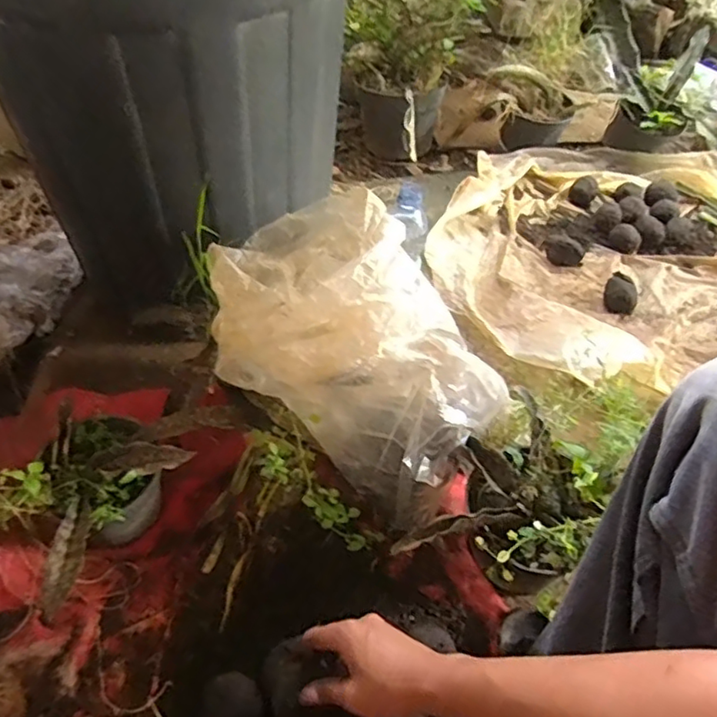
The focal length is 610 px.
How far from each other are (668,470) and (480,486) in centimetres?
30.2

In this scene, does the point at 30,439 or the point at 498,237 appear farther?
the point at 498,237

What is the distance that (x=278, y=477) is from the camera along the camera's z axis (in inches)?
24.66

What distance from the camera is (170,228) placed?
72.5 cm

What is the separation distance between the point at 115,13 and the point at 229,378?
34.8 cm

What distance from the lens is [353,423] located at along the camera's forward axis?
2.158ft

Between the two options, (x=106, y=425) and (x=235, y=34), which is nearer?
(x=235, y=34)

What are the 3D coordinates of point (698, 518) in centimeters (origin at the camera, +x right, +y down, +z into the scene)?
(20.1, 9.5, 36.0)

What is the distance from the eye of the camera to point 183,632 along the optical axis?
64.2cm

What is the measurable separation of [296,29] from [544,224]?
650mm

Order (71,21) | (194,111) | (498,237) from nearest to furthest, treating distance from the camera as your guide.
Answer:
(71,21) → (194,111) → (498,237)

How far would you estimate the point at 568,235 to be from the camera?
1.10 meters

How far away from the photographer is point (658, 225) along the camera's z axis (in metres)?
1.11

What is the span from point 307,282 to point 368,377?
18.8cm

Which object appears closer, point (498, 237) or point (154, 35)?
point (154, 35)

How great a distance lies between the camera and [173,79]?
23.41 inches

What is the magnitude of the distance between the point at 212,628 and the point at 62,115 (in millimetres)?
561

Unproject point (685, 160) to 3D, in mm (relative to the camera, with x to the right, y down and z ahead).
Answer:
(658, -398, 1226)

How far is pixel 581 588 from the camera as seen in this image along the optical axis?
49.7cm

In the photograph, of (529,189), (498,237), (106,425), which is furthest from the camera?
(529,189)

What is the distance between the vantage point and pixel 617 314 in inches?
38.87

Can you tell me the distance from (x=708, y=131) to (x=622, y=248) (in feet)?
1.08

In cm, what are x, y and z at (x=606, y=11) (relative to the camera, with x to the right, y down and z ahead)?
(51.9, -72.6, 127.5)
